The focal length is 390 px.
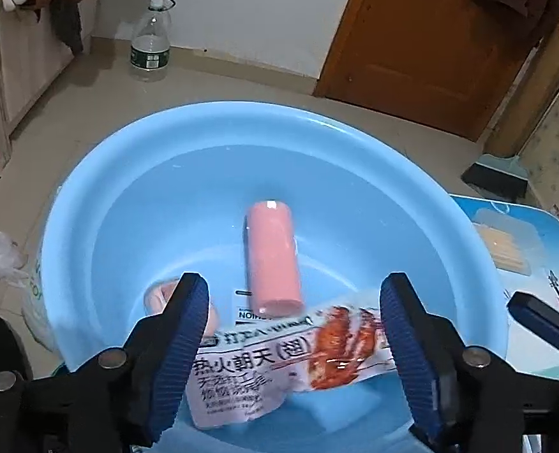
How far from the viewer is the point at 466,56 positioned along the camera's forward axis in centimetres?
146.2

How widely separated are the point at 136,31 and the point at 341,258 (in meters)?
1.385

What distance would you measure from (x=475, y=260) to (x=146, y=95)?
1.340 m

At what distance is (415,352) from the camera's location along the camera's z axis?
0.087m

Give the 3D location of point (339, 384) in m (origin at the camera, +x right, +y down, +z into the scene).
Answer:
(0.036, 0.099, 0.228)

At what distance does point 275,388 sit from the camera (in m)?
0.222

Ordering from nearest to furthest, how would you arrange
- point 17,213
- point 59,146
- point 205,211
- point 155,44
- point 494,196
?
point 205,211 → point 17,213 → point 59,146 → point 155,44 → point 494,196

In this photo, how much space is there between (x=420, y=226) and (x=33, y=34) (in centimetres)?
110.6

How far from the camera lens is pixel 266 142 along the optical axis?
0.286 m

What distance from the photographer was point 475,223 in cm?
40.7

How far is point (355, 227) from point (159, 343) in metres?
0.235

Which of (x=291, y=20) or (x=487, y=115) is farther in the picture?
(x=487, y=115)

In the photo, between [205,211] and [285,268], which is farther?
[205,211]

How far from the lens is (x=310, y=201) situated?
0.310 metres

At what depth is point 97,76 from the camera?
1.316 m

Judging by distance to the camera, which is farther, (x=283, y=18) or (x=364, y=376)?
(x=283, y=18)

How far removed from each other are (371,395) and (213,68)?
152.2 centimetres

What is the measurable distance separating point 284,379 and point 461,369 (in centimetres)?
16.6

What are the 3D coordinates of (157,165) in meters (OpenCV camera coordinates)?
(-0.079, -0.038, 0.245)

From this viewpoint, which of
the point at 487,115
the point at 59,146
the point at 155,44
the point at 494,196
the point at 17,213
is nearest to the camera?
the point at 17,213

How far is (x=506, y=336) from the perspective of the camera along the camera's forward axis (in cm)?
18.8

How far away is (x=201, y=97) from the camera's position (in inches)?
54.94

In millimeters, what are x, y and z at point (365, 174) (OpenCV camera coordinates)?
(65, -39, 291)
